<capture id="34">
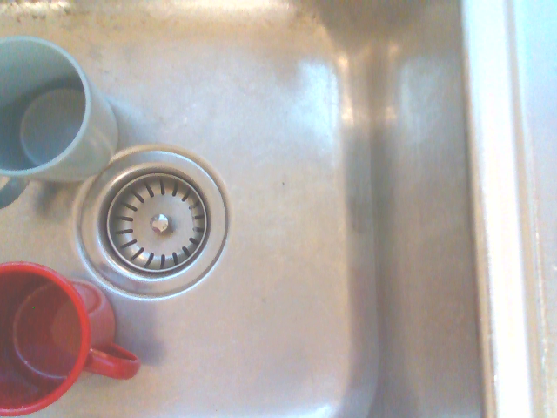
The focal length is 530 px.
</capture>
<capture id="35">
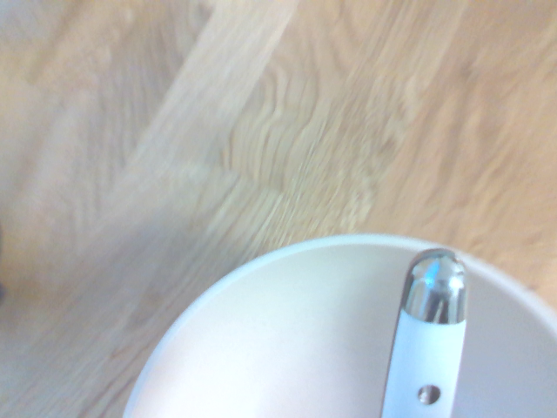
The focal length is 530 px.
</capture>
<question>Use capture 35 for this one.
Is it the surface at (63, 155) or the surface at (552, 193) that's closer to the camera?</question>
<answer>The surface at (552, 193).</answer>
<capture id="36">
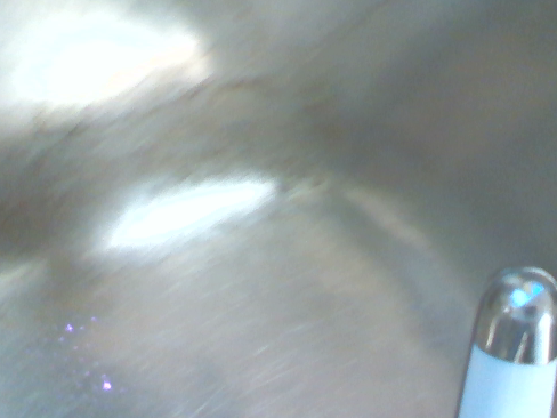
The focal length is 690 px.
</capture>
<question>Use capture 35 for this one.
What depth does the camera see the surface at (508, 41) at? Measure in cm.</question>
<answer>32.0 centimeters.</answer>
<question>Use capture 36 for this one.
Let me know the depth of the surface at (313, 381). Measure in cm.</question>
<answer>22.0 centimeters.</answer>
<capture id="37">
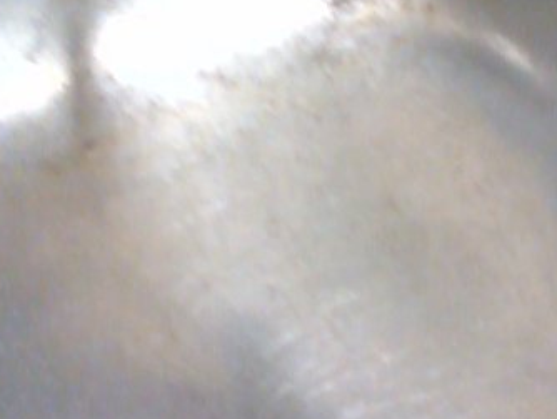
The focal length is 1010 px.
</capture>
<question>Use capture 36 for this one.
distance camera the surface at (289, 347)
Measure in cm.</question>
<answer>22.1 centimeters.</answer>
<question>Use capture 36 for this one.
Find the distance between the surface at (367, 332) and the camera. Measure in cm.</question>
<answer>22.9 centimeters.</answer>
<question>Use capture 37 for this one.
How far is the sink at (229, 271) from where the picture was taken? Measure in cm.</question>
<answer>14.9 centimeters.</answer>
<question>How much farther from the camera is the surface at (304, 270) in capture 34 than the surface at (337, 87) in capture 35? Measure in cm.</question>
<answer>8.0 centimeters.</answer>
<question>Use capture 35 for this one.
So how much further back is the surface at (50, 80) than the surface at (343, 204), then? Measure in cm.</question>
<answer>5.7 centimeters.</answer>
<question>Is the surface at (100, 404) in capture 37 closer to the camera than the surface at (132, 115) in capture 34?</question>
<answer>Yes.</answer>
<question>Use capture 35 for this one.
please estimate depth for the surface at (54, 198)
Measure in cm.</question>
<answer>34.1 centimeters.</answer>
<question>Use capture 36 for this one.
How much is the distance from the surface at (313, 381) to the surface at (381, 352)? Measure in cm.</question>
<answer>2.6 centimeters.</answer>
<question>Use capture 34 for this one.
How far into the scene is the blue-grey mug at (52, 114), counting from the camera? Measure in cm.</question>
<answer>40.3 centimeters.</answer>
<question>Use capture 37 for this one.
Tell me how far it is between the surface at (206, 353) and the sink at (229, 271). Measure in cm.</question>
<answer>1.2 centimeters.</answer>
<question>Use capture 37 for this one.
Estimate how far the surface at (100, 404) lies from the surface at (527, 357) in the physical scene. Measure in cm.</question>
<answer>6.9 centimeters.</answer>
